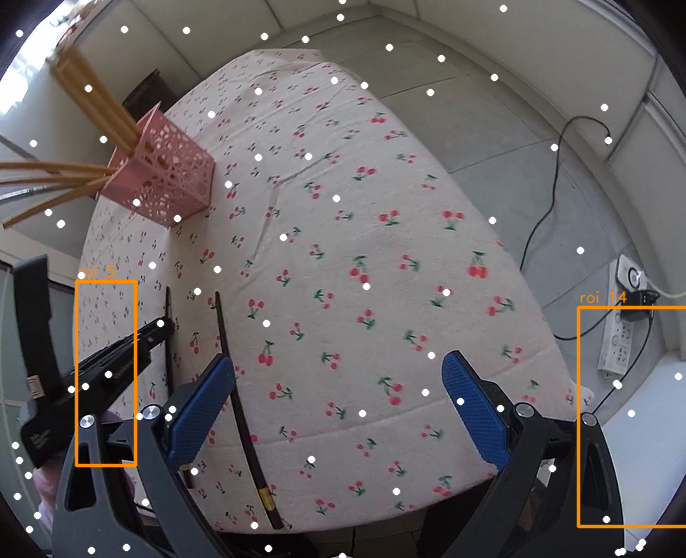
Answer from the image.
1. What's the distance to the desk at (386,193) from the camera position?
About 18.0 centimeters
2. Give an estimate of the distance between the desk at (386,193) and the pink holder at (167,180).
About 18.3 centimeters
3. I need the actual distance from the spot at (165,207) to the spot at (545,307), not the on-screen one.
About 54.3 centimeters
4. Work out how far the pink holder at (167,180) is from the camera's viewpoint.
About 18.1 centimeters
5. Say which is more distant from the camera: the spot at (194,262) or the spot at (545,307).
The spot at (545,307)
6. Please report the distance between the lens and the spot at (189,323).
About 20.5 centimeters
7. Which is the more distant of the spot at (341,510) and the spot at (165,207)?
The spot at (165,207)
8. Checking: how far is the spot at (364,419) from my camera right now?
About 14.6 centimeters
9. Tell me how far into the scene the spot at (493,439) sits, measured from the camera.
About 6.1 centimeters
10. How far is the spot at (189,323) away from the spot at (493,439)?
About 23.1 centimeters
